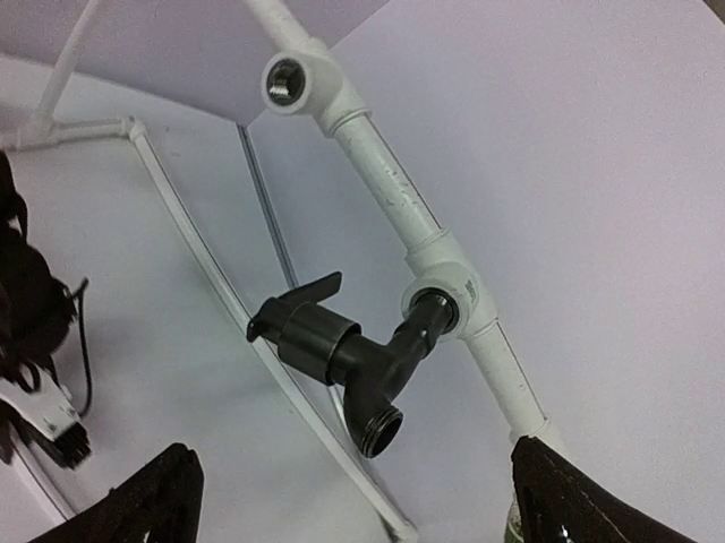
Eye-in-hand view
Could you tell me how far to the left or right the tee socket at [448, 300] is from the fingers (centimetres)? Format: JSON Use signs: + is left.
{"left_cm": -4.7}
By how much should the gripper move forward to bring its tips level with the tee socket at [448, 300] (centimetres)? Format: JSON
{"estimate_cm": 11.2}
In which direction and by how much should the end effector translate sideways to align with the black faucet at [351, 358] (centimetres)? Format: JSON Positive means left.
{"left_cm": 0.3}
